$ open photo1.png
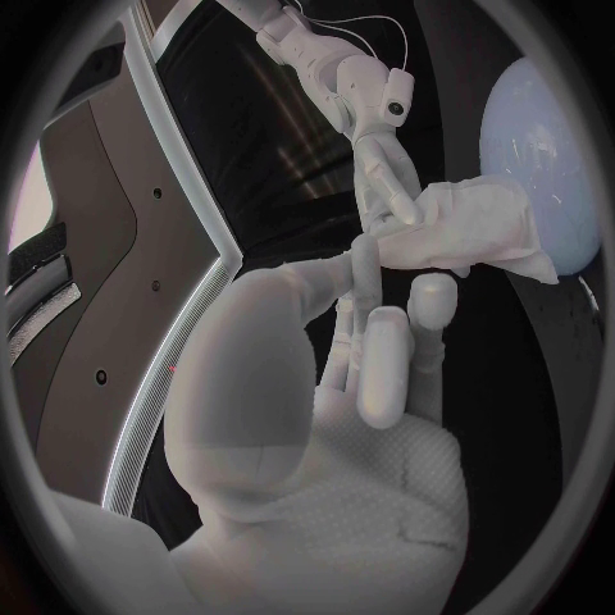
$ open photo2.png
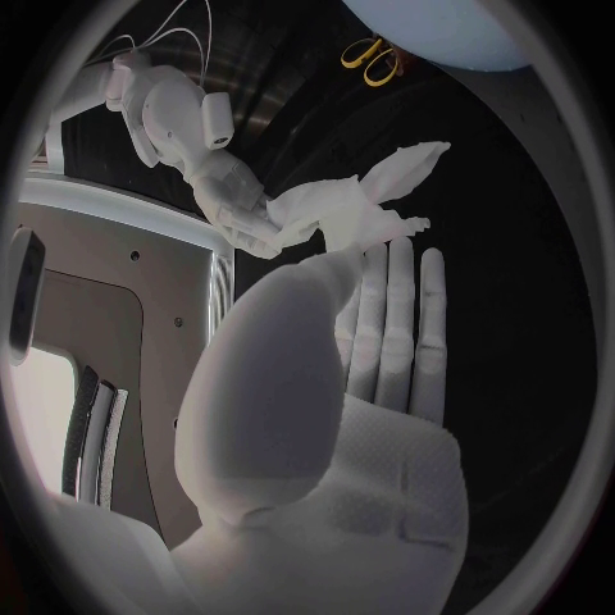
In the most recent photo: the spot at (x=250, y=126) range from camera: 85.3 cm
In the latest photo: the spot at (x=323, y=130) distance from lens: 78.2 cm
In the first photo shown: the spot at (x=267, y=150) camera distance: 100.7 cm
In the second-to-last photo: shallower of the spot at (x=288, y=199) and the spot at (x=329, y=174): the spot at (x=329, y=174)
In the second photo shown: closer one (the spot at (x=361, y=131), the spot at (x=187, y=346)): the spot at (x=361, y=131)
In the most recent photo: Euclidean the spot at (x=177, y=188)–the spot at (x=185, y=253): 44.1 cm
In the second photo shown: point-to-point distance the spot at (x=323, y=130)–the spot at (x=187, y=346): 144.4 cm
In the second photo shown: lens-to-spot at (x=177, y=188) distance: 104.5 cm
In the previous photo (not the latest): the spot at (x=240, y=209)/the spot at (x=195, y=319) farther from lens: the spot at (x=240, y=209)
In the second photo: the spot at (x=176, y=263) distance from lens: 111.9 cm
